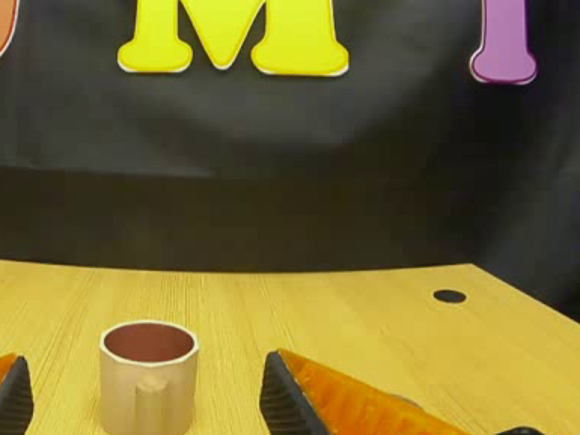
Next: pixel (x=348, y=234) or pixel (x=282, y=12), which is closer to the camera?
Pixel (x=282, y=12).

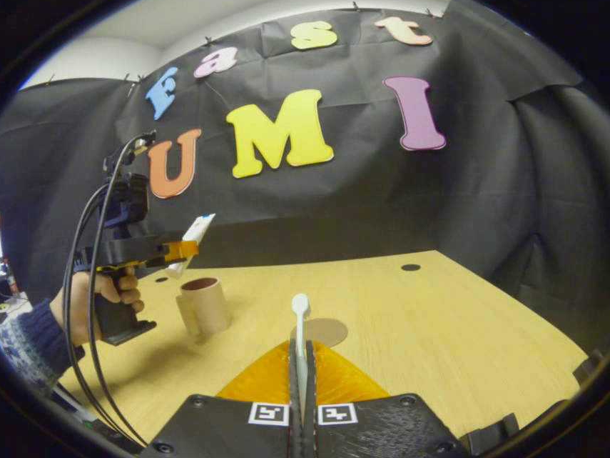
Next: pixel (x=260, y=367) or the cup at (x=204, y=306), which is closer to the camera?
Pixel (x=260, y=367).

